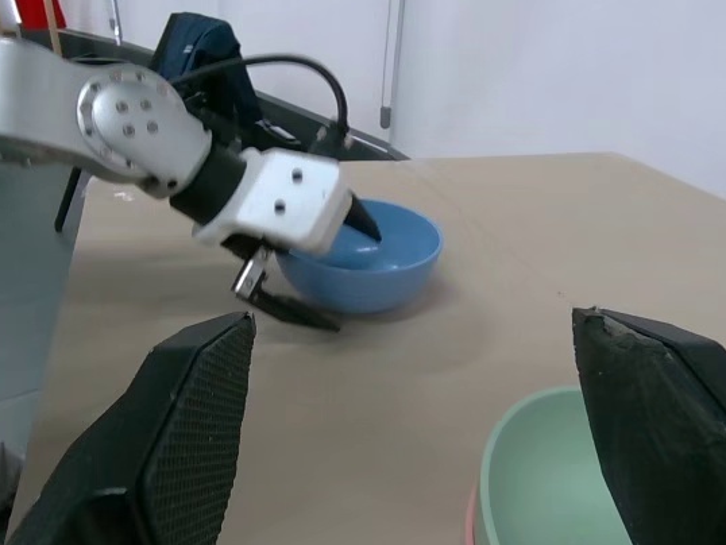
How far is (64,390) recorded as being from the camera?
0.306 m

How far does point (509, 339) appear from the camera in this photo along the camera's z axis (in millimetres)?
376

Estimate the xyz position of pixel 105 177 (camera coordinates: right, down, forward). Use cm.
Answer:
(-13.2, -4.9, 27.3)

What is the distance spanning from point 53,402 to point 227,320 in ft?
0.861

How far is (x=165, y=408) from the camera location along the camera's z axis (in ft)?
0.211

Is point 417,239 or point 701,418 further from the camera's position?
point 417,239

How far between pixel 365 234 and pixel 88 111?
0.610 ft

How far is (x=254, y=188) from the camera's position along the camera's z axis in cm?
29.1

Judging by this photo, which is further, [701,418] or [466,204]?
[466,204]

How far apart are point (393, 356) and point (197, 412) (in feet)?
0.925

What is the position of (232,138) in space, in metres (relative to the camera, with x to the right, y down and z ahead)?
(-0.077, -0.079, 0.314)

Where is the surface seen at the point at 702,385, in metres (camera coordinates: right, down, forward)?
(0.043, 0.014, 0.067)

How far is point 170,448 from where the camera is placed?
62 millimetres

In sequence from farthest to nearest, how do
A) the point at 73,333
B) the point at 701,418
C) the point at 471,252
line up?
1. the point at 471,252
2. the point at 73,333
3. the point at 701,418

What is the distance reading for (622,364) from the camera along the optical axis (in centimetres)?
8.1

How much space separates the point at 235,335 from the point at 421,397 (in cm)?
24.3

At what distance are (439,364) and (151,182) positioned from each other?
8.04 inches

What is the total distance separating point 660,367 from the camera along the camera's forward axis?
71 millimetres

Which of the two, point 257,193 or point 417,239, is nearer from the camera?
point 257,193

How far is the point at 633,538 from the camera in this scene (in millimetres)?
78

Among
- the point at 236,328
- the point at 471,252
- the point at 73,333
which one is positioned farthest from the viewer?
the point at 471,252

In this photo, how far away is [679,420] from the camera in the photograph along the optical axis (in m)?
0.067

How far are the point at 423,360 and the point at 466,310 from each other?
0.239ft
